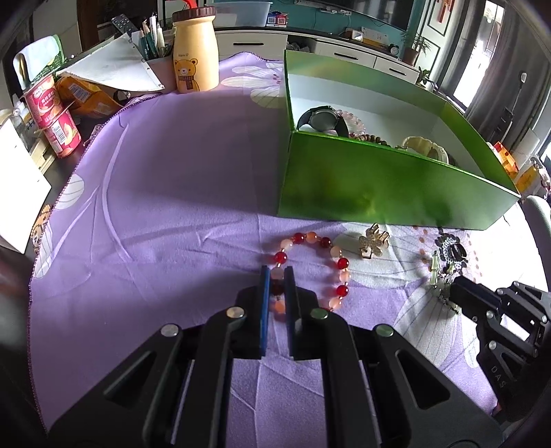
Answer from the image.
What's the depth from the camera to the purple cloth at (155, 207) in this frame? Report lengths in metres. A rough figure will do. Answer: 0.15 m
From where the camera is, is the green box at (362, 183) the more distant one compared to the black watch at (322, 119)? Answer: no
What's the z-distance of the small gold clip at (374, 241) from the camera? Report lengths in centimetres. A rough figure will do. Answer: 14 cm
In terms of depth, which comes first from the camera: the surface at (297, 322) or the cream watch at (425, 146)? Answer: the surface at (297, 322)
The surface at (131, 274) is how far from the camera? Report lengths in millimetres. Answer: 116 mm
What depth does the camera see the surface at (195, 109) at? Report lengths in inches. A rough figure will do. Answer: 9 in
